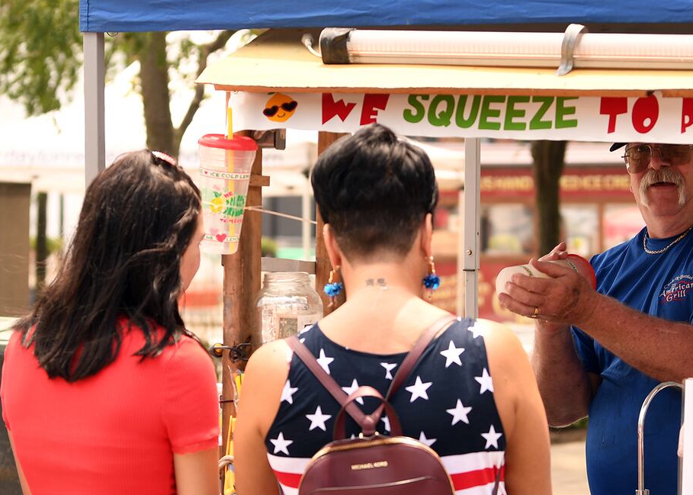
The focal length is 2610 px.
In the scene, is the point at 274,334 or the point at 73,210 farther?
the point at 73,210

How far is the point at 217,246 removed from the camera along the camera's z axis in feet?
21.2

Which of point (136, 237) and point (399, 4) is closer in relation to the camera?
point (136, 237)

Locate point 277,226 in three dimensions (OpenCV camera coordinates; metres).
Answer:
(-1.44, -0.43, 54.69)

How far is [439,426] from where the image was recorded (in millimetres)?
4069

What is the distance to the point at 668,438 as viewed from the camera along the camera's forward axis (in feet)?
21.9

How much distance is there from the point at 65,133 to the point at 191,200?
18.7 m

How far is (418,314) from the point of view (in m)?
4.20

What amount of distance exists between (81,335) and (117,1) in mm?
2019

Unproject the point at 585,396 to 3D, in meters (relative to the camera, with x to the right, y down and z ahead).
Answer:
(0.67, 0.42, 7.30)

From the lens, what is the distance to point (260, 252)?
272 inches

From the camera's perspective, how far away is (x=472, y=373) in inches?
161

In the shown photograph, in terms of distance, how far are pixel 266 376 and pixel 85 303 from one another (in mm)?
610

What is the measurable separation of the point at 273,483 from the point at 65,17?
1134 centimetres

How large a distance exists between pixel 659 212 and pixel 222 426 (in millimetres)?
1331

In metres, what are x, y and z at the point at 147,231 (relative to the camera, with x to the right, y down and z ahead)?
(-0.36, -0.03, 4.74)

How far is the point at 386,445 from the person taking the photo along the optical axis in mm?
3974

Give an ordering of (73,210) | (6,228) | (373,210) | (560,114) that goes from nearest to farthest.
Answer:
(373,210), (560,114), (6,228), (73,210)

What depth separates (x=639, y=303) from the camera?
7.13 m

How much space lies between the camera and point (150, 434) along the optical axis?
4.62m

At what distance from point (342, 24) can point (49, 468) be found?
1.85 metres

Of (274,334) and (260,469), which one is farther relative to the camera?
(274,334)

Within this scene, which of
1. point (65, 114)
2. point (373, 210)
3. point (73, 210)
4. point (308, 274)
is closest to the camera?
point (373, 210)
